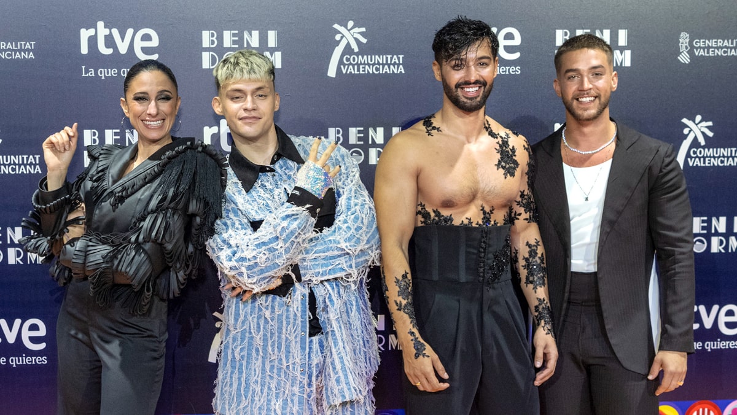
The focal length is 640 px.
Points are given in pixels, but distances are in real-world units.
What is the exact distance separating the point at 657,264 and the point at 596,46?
1.29 m

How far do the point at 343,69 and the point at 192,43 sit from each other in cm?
75

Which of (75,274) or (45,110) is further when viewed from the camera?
(45,110)

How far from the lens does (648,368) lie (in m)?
2.63

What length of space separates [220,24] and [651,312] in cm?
240

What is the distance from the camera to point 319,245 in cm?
241

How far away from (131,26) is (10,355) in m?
1.79

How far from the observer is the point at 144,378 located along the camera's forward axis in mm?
2555

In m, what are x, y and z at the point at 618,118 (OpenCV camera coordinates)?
(1.28, -0.46, 3.26)

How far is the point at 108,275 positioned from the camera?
2439 mm

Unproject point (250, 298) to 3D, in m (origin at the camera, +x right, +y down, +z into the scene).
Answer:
(-0.45, 0.35, 2.44)

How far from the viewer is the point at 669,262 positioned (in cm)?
263

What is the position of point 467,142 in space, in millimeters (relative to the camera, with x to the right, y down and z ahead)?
(404, -264, 2592)

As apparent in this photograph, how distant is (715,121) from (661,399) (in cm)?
149

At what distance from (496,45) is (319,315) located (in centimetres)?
129

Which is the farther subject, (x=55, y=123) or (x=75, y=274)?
(x=55, y=123)

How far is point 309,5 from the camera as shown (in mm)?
3146

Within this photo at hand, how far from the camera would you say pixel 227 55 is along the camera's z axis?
100 inches

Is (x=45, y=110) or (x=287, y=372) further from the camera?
(x=45, y=110)

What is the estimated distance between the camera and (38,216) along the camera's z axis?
269 centimetres

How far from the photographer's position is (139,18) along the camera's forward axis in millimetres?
3119
